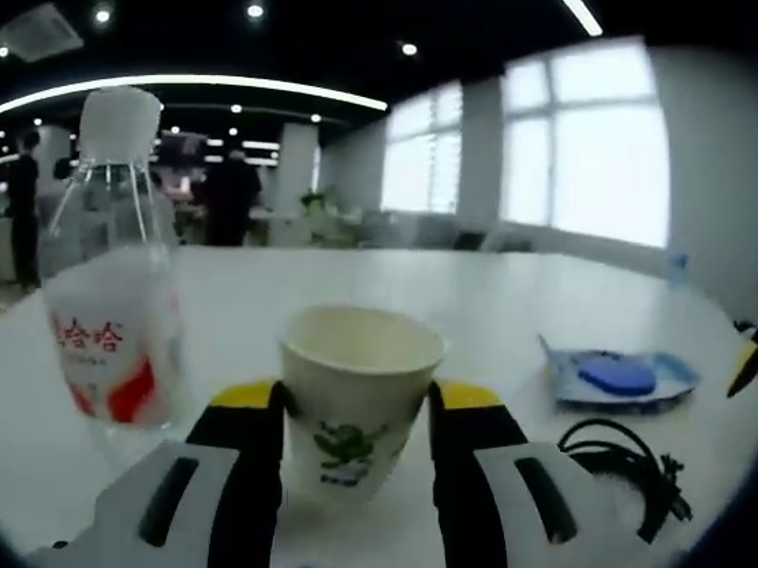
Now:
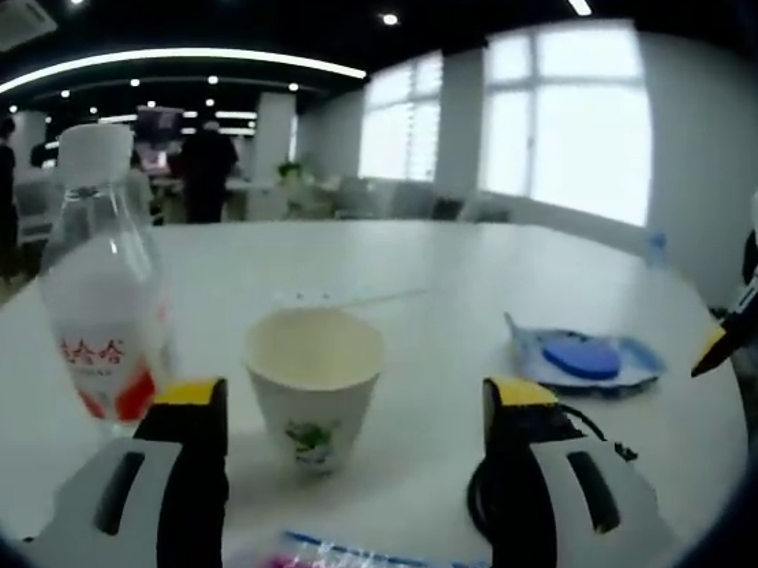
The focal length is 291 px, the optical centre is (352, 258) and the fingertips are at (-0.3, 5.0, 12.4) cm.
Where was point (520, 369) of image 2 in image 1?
[556, 390]
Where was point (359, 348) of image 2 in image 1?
[409, 342]
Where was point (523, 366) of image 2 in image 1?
[560, 387]
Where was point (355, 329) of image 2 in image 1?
[402, 324]
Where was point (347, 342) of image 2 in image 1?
[395, 337]
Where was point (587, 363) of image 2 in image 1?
[623, 380]
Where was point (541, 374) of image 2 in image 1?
[577, 394]
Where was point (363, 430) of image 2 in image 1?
[405, 449]
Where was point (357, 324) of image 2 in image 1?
[403, 320]
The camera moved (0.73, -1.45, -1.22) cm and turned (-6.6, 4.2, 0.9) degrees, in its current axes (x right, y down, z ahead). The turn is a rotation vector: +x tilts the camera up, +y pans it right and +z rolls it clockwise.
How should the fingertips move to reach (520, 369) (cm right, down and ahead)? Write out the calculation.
In image 1: (556, 390)
Lens distortion: too large to triangulate
Estimated depth ≈ 22.2 cm
Right of the camera ≈ 15.6 cm
Down from the camera ≈ 10.2 cm
Offset = (right, down, depth) - fingertips = (15.6, 10.2, 22.2) - (-0.3, 5.0, 12.4) = (15.9, 5.2, 9.8) cm
If I closed now, would that point be between the fingertips? no
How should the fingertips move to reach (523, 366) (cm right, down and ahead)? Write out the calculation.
In image 1: (560, 387)
Lens distortion: too large to triangulate
Estimated depth ≈ 22.1 cm
Right of the camera ≈ 15.8 cm
Down from the camera ≈ 10.0 cm
Offset = (right, down, depth) - fingertips = (15.8, 10.0, 22.1) - (-0.3, 5.0, 12.4) = (16.1, 5.0, 9.7) cm
If I closed now, would that point be between the fingertips? no
